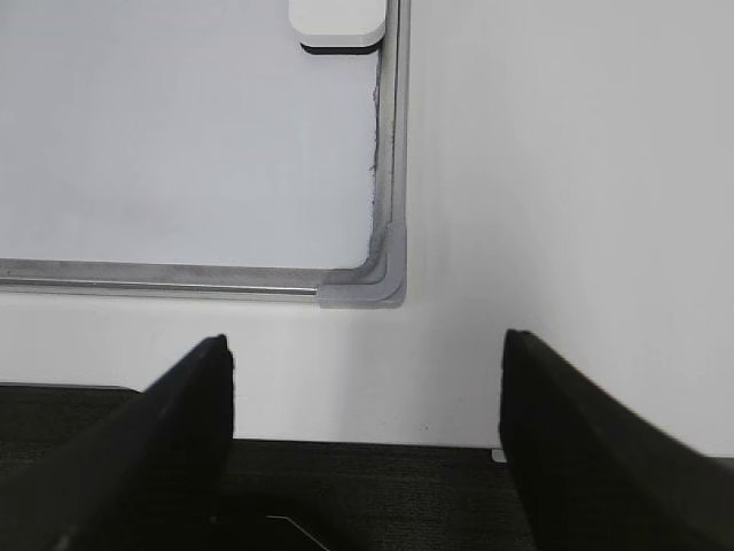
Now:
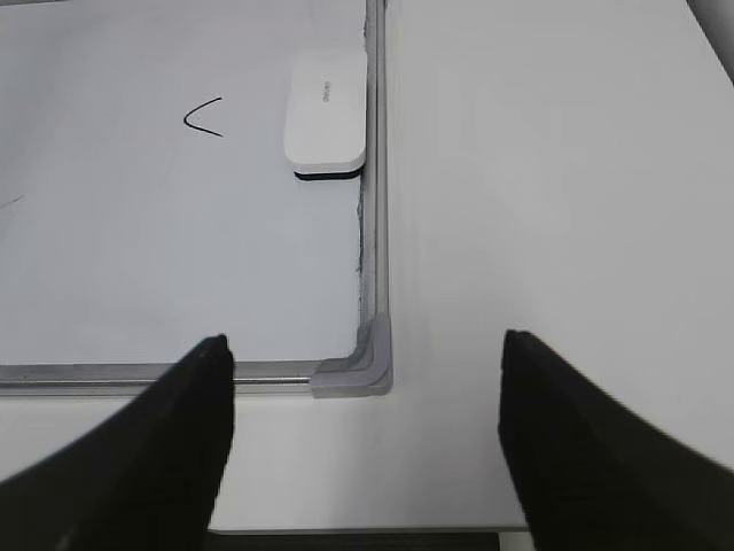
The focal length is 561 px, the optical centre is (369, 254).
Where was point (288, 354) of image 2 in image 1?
[293, 260]
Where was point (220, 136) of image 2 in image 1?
out of view
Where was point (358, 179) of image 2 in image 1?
[375, 56]
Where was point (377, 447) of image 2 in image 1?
[386, 363]
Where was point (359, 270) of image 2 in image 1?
[373, 169]
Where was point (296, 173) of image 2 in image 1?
[302, 45]
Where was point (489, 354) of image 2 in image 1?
[512, 269]
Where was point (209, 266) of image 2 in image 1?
[204, 155]
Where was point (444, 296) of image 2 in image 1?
[467, 202]
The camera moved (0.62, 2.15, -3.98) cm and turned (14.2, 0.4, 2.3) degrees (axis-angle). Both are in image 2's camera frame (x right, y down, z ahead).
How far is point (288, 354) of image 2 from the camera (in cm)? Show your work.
Match in image 1: (293, 260)
Lens distortion: small
With the camera's turn undone = (293, 260) rotated by (-14.2, -0.4, -2.3) degrees = (289, 406)
Parallax in y = 406 − 354 = 52 px
Pixels from centre = 406 − 254 = 152 px
Depth = (focal length × move down − pixels from centre × move ahead) ÷ parallax = (561 × 2.15 − 152 × (-3.98)) ÷ 52 = (1206.15 − (-604.96)) ÷ 52 = 1811.11 ÷ 52 = 34.8 cm
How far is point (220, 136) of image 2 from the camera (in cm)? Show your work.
Match in image 1: out of view, so can't triangulate
Estimated depth ≈ 46.2 cm
